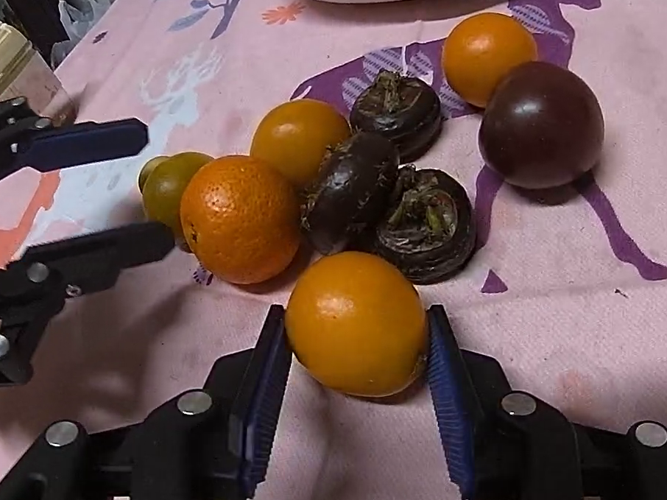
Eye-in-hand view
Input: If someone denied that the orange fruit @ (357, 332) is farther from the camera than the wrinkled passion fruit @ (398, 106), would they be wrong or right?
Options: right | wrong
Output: right
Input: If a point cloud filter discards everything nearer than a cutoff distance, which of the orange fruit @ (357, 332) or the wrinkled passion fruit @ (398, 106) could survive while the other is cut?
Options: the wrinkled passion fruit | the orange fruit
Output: the wrinkled passion fruit
